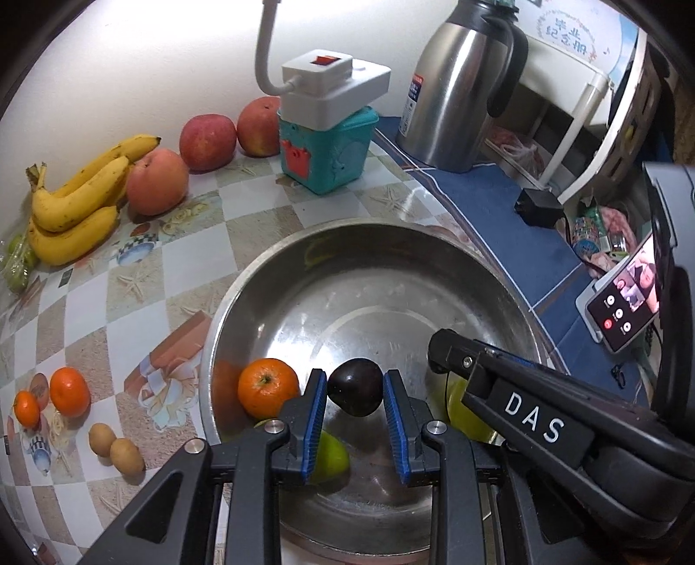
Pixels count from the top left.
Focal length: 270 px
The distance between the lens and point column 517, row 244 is 27 centimetres.
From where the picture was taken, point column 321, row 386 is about 10 centimetres away.
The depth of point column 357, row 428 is 16 centimetres.
